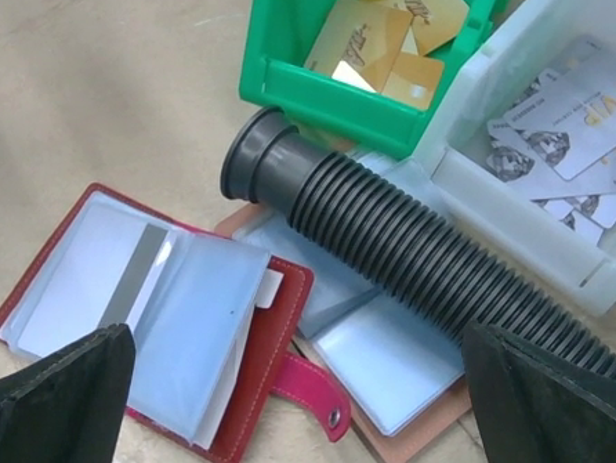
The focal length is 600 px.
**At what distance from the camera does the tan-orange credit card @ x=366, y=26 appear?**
about 395 millimetres

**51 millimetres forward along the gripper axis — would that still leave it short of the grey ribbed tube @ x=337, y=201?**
yes

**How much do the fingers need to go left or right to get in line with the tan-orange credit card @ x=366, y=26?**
right: 46 millimetres

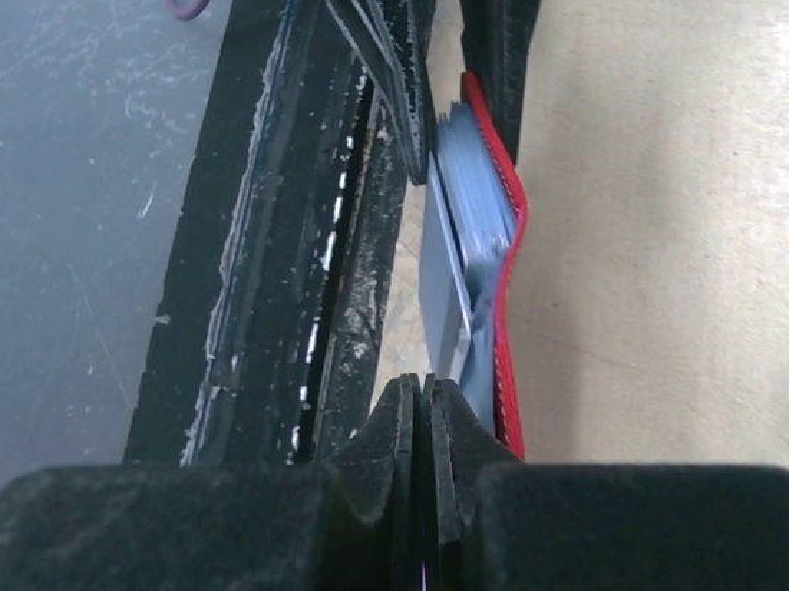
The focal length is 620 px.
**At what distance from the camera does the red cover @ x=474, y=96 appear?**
about 197 millimetres

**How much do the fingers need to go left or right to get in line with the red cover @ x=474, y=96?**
right: 17 millimetres

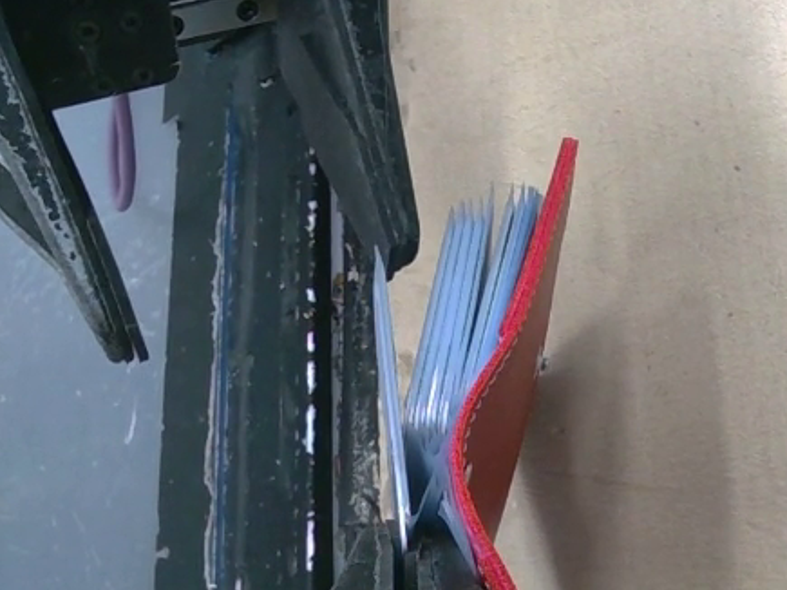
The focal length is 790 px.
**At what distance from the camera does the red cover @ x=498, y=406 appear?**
about 150 millimetres

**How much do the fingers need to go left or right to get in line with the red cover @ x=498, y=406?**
right: 18 millimetres

